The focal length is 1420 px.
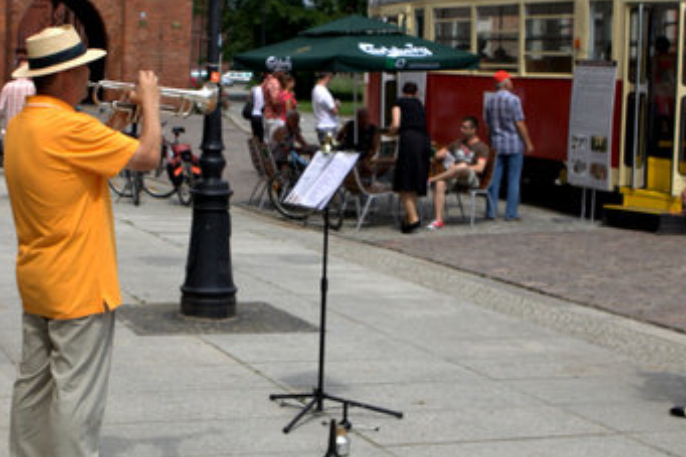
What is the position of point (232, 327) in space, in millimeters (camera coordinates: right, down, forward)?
(-746, 662, 9561)

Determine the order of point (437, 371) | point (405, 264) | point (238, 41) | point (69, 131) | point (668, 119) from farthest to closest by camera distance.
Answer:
point (238, 41), point (668, 119), point (405, 264), point (437, 371), point (69, 131)

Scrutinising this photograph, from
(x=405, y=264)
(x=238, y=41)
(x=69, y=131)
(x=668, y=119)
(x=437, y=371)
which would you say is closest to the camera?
(x=69, y=131)

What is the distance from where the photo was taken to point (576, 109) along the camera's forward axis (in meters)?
18.1

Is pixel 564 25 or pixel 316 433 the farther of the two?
pixel 564 25

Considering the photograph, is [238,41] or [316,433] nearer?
[316,433]

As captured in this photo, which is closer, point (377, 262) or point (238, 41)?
point (377, 262)

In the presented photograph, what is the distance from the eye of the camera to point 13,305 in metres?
10.1

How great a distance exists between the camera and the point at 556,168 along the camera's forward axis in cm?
1969

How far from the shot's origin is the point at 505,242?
15.9 m

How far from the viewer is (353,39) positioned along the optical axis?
18.5 meters

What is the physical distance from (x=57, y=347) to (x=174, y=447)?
4.57ft

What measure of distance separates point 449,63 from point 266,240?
4.42m

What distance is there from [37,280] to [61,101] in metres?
0.66

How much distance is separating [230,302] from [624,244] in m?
7.18

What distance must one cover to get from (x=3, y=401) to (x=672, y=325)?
556 centimetres

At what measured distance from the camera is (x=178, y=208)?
18.8 metres

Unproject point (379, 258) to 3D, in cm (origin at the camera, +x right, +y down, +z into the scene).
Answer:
(36, 30, 1442)

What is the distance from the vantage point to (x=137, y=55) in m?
47.5

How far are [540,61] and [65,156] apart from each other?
1480 centimetres

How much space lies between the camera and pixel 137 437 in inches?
258

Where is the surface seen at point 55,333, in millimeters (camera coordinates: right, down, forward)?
(-1053, 383, 5168)

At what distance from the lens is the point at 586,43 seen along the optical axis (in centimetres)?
1817
